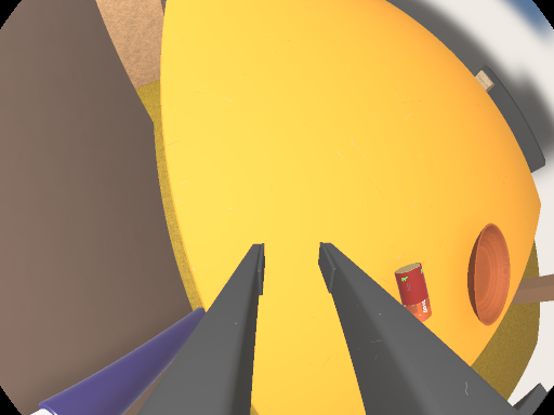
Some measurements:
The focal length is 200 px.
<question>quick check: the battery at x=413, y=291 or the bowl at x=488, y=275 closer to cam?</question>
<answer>the battery</answer>
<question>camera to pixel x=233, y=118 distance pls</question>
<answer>18.5 cm</answer>
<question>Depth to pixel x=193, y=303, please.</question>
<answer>93.7 cm</answer>
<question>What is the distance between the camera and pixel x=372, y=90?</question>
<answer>22.7 cm</answer>
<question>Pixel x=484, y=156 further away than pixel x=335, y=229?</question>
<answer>yes</answer>
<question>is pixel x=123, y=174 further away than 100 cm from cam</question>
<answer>no</answer>
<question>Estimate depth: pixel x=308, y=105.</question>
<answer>20.1 cm</answer>
